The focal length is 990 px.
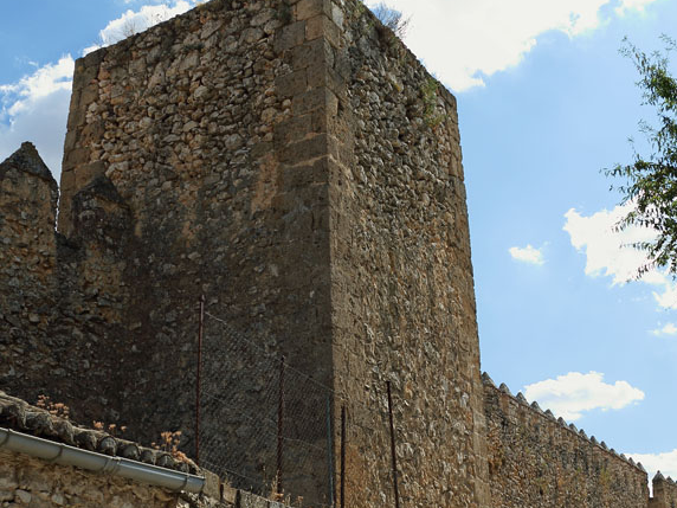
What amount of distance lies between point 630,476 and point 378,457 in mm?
19141

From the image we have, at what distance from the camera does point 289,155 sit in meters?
10.7

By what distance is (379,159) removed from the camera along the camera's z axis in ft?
38.5

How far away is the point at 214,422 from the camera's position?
9853mm

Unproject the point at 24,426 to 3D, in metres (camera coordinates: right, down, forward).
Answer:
(-1.57, 0.86, 4.86)

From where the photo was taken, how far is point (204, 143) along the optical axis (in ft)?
37.1

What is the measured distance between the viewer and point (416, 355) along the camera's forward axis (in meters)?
11.5

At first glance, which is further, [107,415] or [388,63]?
[388,63]

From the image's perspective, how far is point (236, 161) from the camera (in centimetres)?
1102

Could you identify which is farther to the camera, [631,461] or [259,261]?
[631,461]

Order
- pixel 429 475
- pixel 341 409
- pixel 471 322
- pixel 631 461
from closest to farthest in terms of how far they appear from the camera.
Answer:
pixel 341 409 < pixel 429 475 < pixel 471 322 < pixel 631 461

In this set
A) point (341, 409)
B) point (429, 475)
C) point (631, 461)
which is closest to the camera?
point (341, 409)

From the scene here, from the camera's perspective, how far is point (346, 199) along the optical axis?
35.0 ft

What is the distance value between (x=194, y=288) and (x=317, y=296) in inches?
60.4

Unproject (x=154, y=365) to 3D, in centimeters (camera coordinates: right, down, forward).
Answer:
(-198, 120, 1056)

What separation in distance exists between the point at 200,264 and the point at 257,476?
2.48 metres

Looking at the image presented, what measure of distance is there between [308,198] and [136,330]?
242cm

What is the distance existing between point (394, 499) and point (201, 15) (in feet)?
20.1

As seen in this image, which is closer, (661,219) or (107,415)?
(107,415)

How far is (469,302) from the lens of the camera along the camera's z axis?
13392mm

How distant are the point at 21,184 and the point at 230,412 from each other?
3222mm

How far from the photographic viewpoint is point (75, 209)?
36.6 ft

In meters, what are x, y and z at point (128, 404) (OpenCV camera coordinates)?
(-2.25, 1.61, 10.50)
